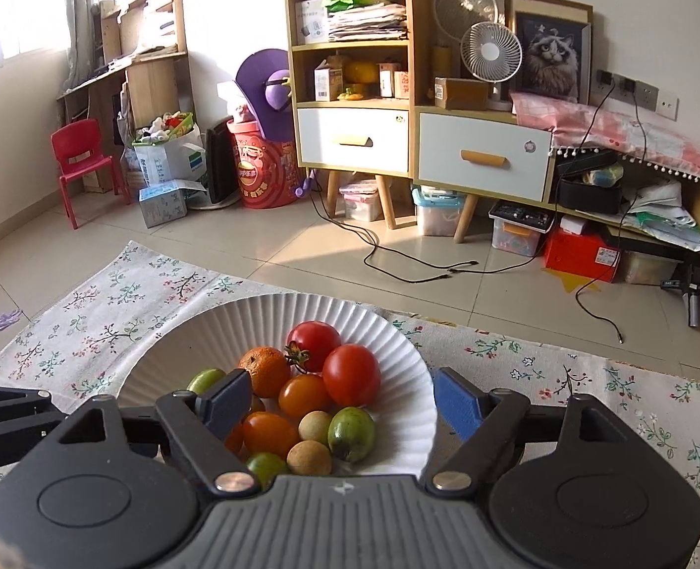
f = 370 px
Query: Measure the straight-line distance from the spot at 263,391 to the spot at 34,214. Give it in mm. Just the number.
Result: 2399
Query: the depth at the spot at 34,214? Give it in mm. Just the number.
Result: 1621
Query: Do you think the spot at 388,217 or the spot at 493,38 is closer to the camera?
Result: spot at 493,38
Query: distance from camera to the spot at 586,383? Give it in mm. Just the number.
Result: 239
Query: From where this photo was taken, how far away is the spot at 263,391? Give it in mm. Just the number.
Result: 228
